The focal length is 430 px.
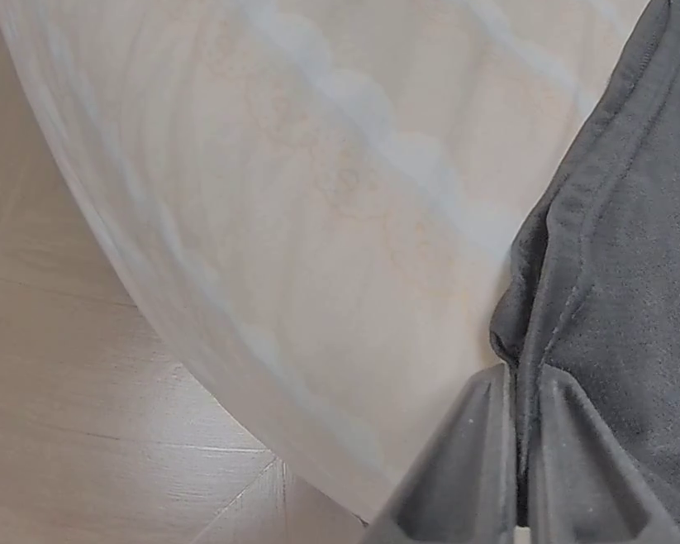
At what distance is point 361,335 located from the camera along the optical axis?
11.4 centimetres

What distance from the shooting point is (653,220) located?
120 millimetres

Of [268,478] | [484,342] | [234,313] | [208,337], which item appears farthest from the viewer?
[268,478]

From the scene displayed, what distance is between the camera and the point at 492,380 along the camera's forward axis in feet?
0.286

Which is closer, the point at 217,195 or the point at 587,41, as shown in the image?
the point at 217,195

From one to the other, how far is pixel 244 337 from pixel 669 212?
0.486ft

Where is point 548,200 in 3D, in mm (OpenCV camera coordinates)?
(62, -20, 118)

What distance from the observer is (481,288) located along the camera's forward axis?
0.366 ft

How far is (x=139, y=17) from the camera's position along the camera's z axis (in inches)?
5.00

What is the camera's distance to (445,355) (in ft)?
0.360

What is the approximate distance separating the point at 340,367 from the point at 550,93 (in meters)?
0.118

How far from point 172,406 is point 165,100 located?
16.74 inches

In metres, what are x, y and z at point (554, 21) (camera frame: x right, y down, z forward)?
(0.089, -0.109, 0.150)

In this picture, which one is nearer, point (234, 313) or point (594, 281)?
point (594, 281)

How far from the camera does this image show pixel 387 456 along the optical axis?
0.122m

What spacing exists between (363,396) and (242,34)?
109mm

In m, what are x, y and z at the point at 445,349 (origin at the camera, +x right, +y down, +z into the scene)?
(0.026, 0.020, 0.110)

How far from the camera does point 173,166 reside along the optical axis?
127mm

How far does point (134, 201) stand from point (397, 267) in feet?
0.313

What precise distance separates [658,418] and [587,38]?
0.530ft

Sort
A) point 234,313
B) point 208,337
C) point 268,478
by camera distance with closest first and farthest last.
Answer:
point 234,313, point 208,337, point 268,478

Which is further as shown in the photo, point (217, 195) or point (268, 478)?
point (268, 478)

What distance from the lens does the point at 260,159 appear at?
11.8 cm
